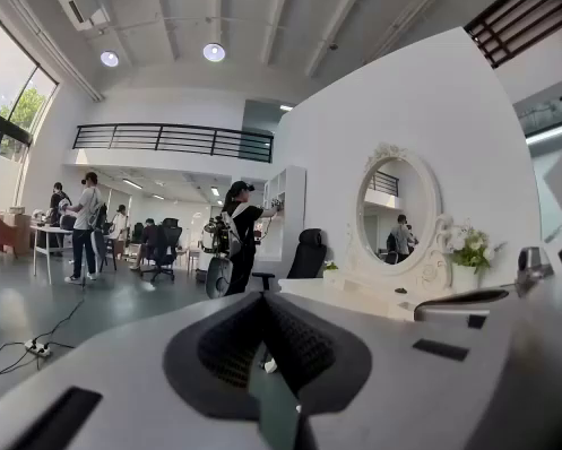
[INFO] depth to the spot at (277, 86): 4.07 metres
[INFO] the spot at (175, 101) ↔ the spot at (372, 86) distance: 4.89 metres
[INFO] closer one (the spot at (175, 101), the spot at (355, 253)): The spot at (355, 253)
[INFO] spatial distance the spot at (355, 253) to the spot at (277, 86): 5.18 metres
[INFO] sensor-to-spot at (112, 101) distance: 2.75 metres
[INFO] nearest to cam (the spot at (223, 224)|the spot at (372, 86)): The spot at (372, 86)
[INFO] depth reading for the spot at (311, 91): 4.29 metres
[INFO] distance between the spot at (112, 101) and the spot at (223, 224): 5.62 metres
